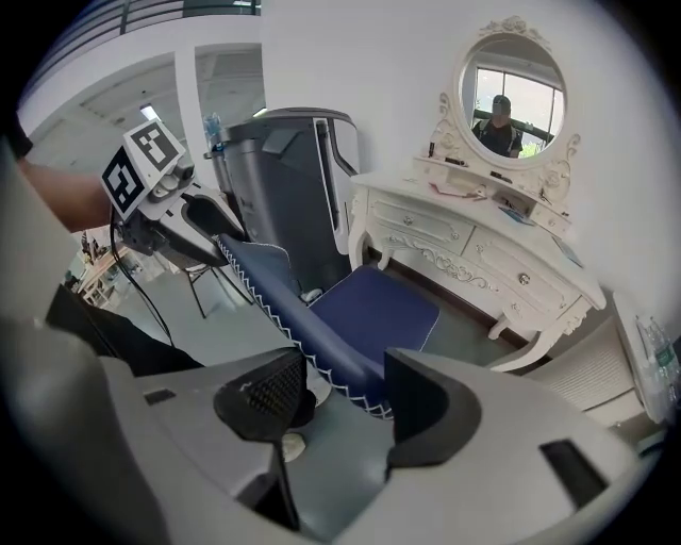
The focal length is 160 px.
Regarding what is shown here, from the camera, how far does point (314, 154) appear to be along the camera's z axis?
59.4cm

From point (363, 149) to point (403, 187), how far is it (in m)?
0.638

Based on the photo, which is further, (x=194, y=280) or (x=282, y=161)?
(x=194, y=280)

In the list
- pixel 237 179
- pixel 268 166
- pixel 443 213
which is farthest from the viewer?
pixel 237 179

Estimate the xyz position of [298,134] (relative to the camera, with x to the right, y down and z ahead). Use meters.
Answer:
(-0.177, -0.532, 0.502)

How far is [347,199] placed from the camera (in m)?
0.834

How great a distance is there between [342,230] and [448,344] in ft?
3.109

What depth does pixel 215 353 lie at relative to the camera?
2.627 feet

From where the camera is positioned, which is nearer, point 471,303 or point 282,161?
point 282,161

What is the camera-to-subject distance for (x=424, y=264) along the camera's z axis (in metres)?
1.077

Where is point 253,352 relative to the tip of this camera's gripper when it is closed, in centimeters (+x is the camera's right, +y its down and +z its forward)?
(-53.6, 43.8, 73.0)

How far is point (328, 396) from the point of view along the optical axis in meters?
0.694

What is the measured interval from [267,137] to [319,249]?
58.9 centimetres

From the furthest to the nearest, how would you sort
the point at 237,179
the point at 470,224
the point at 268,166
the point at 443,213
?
1. the point at 237,179
2. the point at 268,166
3. the point at 443,213
4. the point at 470,224

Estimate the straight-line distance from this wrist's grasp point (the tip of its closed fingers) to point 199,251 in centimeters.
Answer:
18.2

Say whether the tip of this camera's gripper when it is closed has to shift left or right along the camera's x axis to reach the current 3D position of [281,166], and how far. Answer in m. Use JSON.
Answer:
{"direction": "left", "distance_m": 0.239}

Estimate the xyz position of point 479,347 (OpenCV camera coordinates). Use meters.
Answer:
(0.856, 0.482, 0.785)

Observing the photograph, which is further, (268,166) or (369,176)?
(369,176)

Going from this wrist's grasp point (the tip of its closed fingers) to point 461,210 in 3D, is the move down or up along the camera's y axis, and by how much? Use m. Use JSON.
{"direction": "up", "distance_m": 0.227}

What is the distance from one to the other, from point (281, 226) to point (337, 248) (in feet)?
1.240

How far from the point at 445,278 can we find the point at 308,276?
0.910m

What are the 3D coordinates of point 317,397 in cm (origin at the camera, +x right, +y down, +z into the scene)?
(-13.1, 62.8, 67.7)

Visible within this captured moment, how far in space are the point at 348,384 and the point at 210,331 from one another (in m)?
1.299

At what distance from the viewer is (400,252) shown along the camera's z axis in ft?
3.830

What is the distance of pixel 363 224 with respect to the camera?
708 millimetres

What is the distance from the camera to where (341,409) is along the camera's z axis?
64.9cm

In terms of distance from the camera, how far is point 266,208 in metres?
0.614
